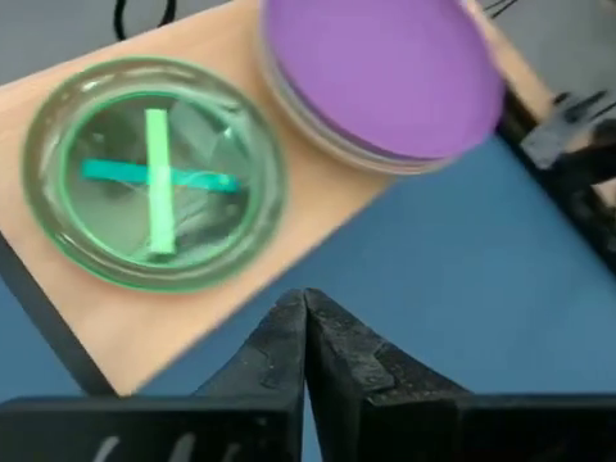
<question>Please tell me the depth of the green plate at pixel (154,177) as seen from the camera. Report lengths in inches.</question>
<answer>9.4 inches</answer>
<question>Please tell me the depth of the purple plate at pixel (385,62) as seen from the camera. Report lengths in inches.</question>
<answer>11.1 inches</answer>
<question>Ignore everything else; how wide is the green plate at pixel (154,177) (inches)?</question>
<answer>5.7 inches</answer>
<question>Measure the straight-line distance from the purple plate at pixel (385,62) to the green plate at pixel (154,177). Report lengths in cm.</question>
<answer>17.4 centimetres</answer>
